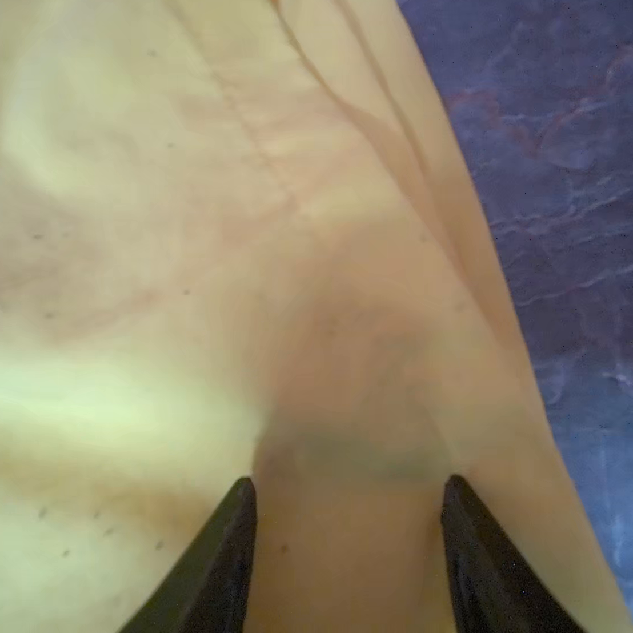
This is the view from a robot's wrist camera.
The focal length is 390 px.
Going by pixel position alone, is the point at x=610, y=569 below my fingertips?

yes

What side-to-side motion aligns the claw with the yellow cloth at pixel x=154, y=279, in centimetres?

left: 4.6

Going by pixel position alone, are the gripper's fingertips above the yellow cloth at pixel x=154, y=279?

no

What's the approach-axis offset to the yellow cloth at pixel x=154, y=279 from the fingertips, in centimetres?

2.5

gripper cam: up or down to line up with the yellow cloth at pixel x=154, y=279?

up

